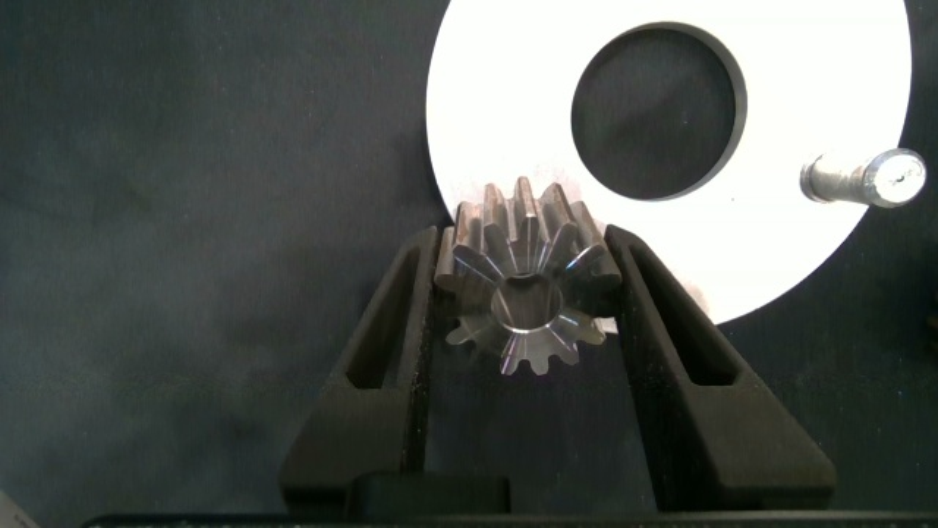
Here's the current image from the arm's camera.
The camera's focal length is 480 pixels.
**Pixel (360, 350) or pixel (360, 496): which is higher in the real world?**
Pixel (360, 496).

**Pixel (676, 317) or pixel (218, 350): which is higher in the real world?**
Pixel (676, 317).

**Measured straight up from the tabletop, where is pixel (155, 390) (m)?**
About 0.000 m.

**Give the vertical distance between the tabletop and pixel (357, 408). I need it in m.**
About 0.091 m.

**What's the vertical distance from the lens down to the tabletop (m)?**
About 0.155 m.

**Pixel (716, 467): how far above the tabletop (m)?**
About 0.096 m.

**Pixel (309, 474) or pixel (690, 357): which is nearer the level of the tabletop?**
Pixel (690, 357).

